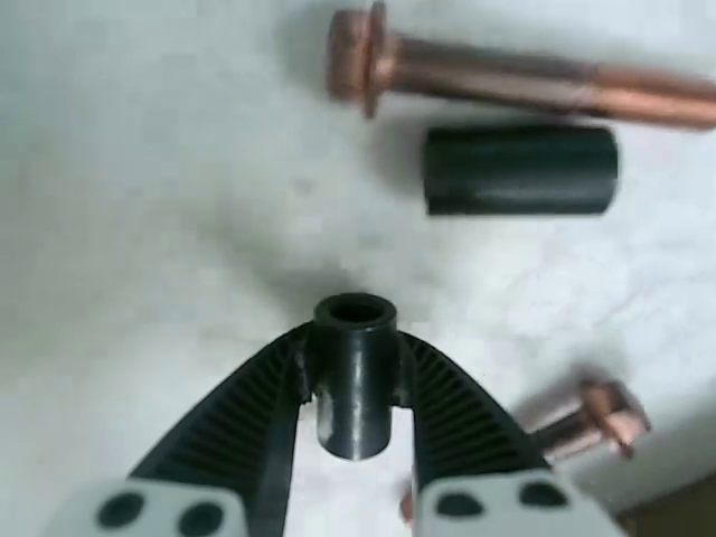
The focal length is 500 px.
Prompt: How far into the scene is the black sleeve seen at (356, 392), counting from the camera, in mm? No need to be exact. Reply in plain English.
Response: Estimated at 111 mm.

Prompt: How far into the scene is the loose sleeve seen at (520, 168), counting from the camera, in mm? No need to be exact. Reply in plain English.
Response: Estimated at 94 mm.

Prompt: How far into the scene is the long copper bolt, counting from the camera, in mm? No need to be exact. Reply in plain English.
Response: Estimated at 92 mm.

